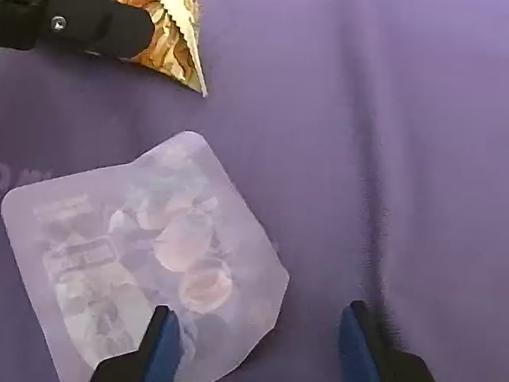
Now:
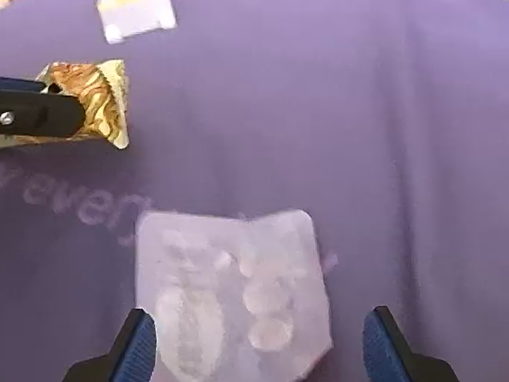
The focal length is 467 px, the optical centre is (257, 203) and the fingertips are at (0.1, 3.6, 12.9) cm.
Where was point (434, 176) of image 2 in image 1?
[404, 134]
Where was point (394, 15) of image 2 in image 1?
out of view
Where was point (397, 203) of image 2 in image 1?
[361, 166]
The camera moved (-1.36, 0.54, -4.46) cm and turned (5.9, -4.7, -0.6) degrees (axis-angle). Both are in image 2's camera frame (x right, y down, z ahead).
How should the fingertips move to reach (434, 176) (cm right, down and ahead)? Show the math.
Same point in image 1: (404, 134)
Lens distortion: too large to triangulate
Depth ≈ 20.5 cm
Right of the camera ≈ 8.2 cm
Down from the camera ≈ -1.2 cm
Offset = (right, down, depth) - fingertips = (8.2, -1.2, 20.5) - (0.1, 3.6, 12.9) = (8.1, -4.8, 7.6) cm
Is that point where the fingertips would close? no
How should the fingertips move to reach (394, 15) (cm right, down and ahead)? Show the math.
Same point in image 1: out of view, so can't triangulate
Depth ≈ 30.6 cm
Right of the camera ≈ 9.9 cm
Down from the camera ≈ -13.5 cm
Offset = (right, down, depth) - fingertips = (9.9, -13.5, 30.6) - (0.1, 3.6, 12.9) = (9.8, -17.1, 17.7) cm
Is that point where the fingertips would close? no
